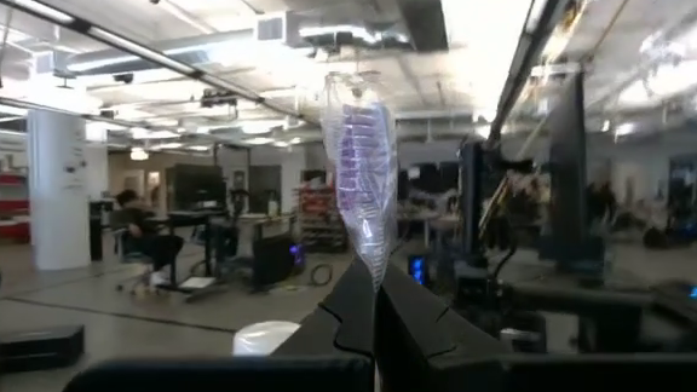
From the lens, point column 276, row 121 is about 515.3 centimetres away.
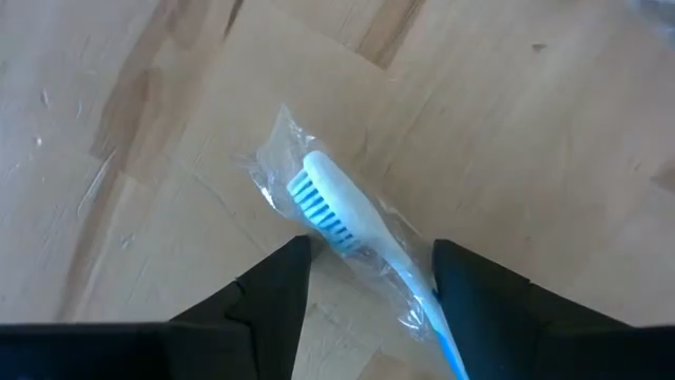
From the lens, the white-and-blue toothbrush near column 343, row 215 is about 9.4 centimetres away.
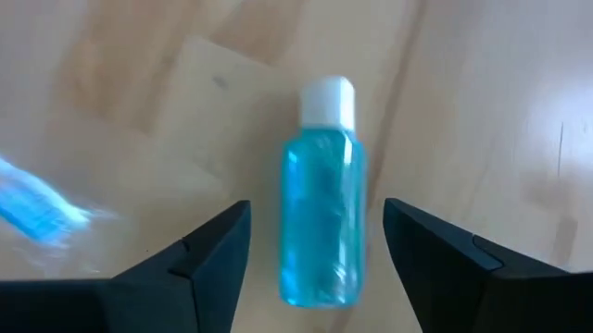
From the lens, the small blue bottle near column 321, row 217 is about 10.8 centimetres away.
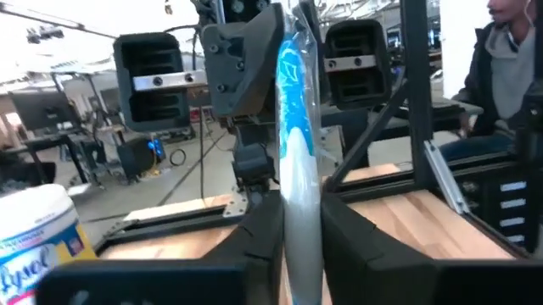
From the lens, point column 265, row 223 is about 7.7 centimetres away.
